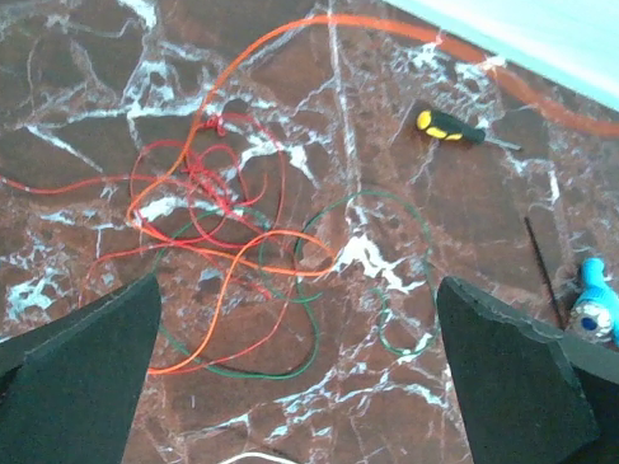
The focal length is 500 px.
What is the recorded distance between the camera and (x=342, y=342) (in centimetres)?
39.7

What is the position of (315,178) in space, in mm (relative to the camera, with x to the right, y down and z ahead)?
(5, -46, 428)

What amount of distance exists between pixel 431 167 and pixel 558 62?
0.287 meters

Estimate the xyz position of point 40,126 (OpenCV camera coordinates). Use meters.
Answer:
(-0.186, -0.073, 0.337)

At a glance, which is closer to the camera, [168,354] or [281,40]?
[168,354]

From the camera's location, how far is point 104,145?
353 mm

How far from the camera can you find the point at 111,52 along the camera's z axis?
374mm

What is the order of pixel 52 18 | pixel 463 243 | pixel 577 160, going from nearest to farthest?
pixel 52 18 → pixel 463 243 → pixel 577 160

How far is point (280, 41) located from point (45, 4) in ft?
0.633

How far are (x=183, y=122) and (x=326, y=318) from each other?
19.0cm

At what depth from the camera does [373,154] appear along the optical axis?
46.4cm

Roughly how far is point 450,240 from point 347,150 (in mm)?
132

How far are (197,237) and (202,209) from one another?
2.3 centimetres

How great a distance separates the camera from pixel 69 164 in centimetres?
33.9

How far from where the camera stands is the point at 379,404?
0.396m

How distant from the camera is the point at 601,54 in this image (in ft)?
2.046

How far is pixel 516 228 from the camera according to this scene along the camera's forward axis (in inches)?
20.69

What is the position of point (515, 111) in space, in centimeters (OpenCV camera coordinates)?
(24.1, -14.1, 58.1)

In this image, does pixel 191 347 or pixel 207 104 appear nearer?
pixel 191 347

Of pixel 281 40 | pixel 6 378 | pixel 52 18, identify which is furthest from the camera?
pixel 281 40

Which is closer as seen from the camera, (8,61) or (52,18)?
(8,61)

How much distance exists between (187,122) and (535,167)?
15.71 inches

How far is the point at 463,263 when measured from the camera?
0.478 m
